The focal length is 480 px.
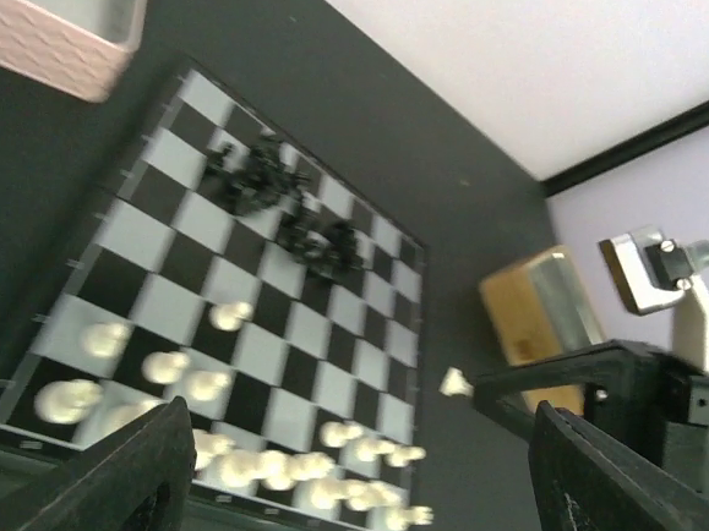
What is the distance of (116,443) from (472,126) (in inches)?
29.83

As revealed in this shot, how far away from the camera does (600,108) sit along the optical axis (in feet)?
2.551

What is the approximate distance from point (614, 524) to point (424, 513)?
0.273m

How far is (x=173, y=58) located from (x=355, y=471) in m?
0.321

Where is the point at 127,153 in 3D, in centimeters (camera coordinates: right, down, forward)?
(-13.3, -6.6, 28.3)

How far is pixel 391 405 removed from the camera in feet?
1.198

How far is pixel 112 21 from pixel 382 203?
26.8 centimetres

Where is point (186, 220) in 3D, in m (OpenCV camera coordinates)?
(-0.102, -0.027, 0.294)

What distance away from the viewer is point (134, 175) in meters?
0.280

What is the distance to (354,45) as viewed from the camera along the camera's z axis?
0.566m

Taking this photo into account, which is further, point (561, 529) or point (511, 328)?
point (511, 328)

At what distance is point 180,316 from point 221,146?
127 mm

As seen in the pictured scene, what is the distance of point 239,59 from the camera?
40.5 cm

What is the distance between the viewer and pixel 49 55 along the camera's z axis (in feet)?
0.855

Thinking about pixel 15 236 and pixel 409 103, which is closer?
pixel 15 236

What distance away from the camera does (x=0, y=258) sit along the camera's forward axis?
23.0 cm

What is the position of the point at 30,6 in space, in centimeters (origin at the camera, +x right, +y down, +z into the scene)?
(-15.9, -12.7, 23.5)

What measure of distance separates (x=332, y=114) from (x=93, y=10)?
220 millimetres

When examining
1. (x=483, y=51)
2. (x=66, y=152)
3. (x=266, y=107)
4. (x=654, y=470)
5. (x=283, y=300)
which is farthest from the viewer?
(x=483, y=51)

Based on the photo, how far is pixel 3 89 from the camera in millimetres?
259

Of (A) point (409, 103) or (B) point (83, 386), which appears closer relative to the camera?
(B) point (83, 386)

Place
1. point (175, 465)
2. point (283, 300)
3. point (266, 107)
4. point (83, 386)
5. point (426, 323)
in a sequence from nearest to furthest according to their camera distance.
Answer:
point (175, 465)
point (83, 386)
point (283, 300)
point (266, 107)
point (426, 323)

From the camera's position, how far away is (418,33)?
2.094 feet
